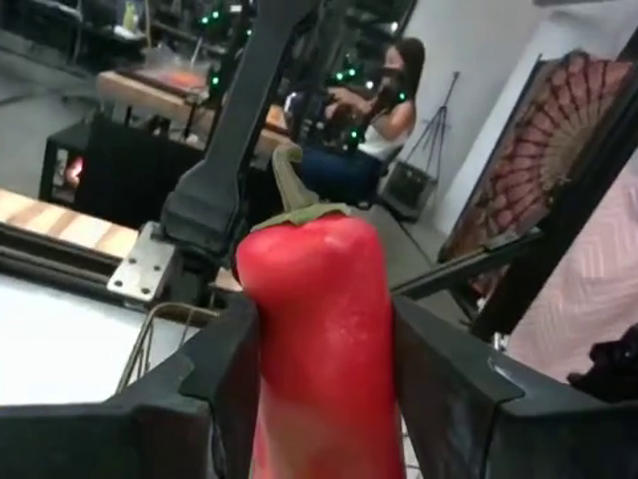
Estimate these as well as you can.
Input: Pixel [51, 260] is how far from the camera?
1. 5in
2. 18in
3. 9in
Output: 2.
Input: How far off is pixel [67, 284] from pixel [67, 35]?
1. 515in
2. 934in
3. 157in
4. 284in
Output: 3.
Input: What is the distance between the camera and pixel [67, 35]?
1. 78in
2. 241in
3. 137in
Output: 3.
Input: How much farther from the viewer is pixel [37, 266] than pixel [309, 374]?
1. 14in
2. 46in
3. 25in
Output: 1.
